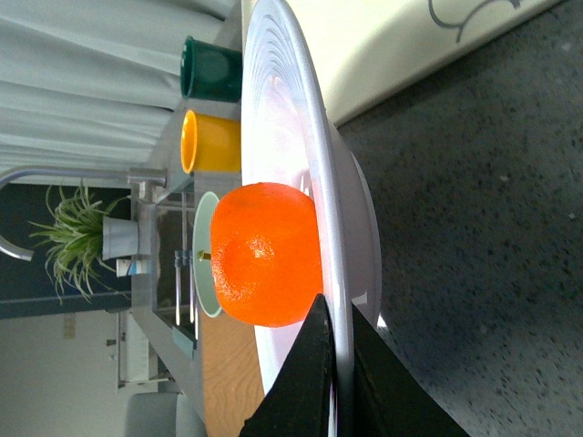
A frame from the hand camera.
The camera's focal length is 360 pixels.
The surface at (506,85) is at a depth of 164 millimetres.
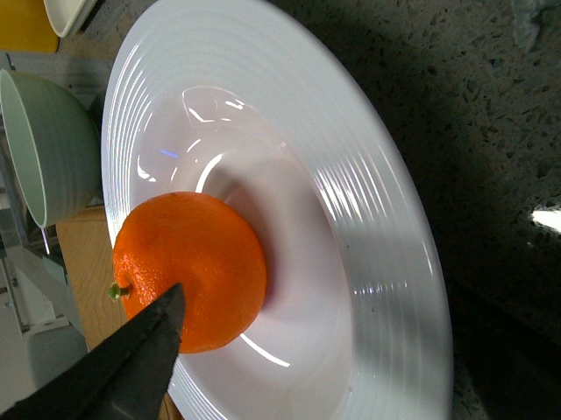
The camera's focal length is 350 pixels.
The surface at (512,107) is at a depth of 86 millimetres.
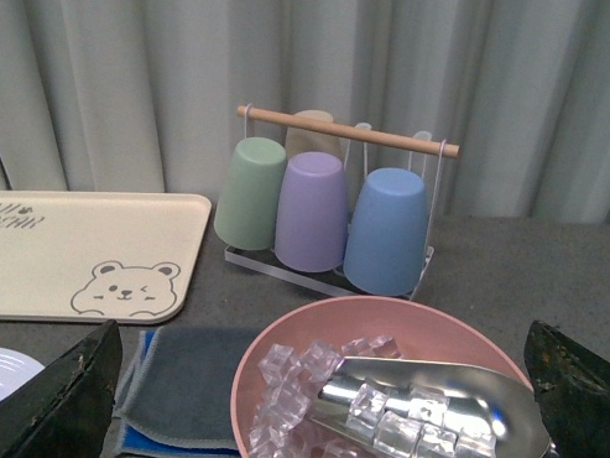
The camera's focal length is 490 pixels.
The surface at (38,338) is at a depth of 487 millimetres.
